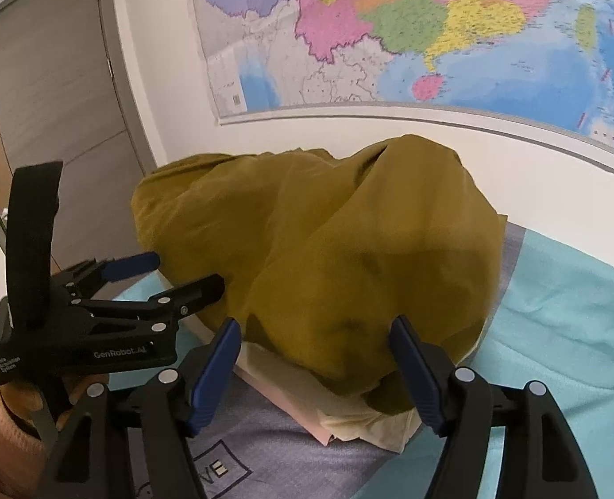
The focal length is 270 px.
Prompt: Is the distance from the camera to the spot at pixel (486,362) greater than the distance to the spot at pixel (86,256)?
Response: No

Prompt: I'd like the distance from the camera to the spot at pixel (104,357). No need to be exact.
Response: The camera is separated from the spot at pixel (104,357) by 4 inches.

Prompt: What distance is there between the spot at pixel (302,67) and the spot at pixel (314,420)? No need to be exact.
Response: From the spot at pixel (302,67) to the spot at pixel (314,420) it is 16 inches.

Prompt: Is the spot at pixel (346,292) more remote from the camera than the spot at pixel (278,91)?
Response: No

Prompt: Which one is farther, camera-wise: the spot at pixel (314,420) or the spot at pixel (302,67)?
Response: Checking the spot at pixel (314,420) against the spot at pixel (302,67), the farther from the camera turns out to be the spot at pixel (302,67).

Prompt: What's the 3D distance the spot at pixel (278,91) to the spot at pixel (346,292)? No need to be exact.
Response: The distance of the spot at pixel (278,91) from the spot at pixel (346,292) is about 15 inches.

